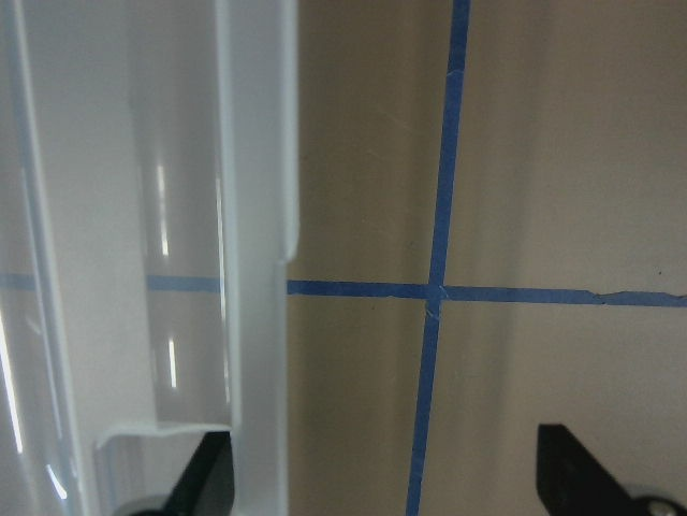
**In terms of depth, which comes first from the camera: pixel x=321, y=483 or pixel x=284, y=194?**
pixel x=284, y=194

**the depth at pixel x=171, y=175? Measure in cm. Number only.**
30.0

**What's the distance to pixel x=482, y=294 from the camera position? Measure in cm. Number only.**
32.9

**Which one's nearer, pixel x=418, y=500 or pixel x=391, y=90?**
pixel x=391, y=90

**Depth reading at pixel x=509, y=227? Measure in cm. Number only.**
31.7

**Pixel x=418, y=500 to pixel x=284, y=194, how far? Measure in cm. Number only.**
24.8

